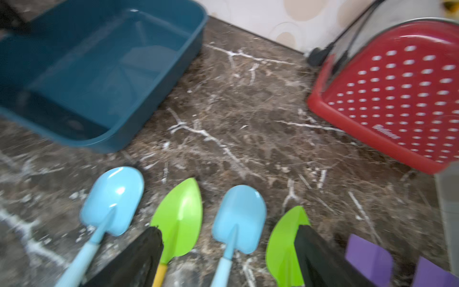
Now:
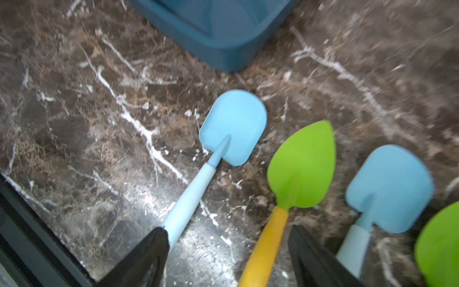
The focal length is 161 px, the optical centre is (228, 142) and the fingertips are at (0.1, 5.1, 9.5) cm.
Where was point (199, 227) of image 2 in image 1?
out of view
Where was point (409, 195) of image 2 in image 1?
[254, 219]
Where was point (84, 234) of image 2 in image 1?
out of view
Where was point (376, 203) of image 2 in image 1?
[234, 233]
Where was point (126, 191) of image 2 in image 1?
out of view
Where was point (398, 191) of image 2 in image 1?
[247, 218]
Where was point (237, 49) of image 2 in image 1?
[107, 140]
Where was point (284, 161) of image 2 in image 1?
[162, 218]
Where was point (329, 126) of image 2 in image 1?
[194, 181]
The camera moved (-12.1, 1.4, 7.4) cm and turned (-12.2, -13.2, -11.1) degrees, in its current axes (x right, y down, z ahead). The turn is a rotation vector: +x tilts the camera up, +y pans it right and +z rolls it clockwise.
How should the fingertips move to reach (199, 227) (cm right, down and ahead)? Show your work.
Same point in image 1: out of view, so can't triangulate
Depth ≈ 19.7 cm
Right of the camera ≈ -3.6 cm
Down from the camera ≈ 9.7 cm
Offset = (right, down, depth) - fingertips = (-3.6, 9.7, 19.7) - (0.1, 5.1, 9.5) = (-3.7, 4.6, 10.2) cm
Between the fingers? no
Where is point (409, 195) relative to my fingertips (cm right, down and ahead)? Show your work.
Same point in image 1: (254, 219)
Lens distortion: small
With the camera's turn undone = (254, 219) rotated by (12.2, 13.2, 11.1) degrees = (278, 190)
Parallax in x = 278 - 409 = -131 px
Pixels from centre = 278 - 228 = 50 px
Depth = (focal length · move right - pixels from centre · move ahead) / parallax = (161 · (-12.1) - 50 · 7.4) / (-131) = (-1948.1 - 370) / (-131) = -2318.1 / (-131) = 17.7 cm
Right of the camera ≈ 20.0 cm
Down from the camera ≈ 5.4 cm
Offset = (right, down, depth) - fingertips = (20.0, 5.4, 17.7) - (0.1, 5.1, 9.5) = (19.9, 0.3, 8.2) cm
Between the fingers? no
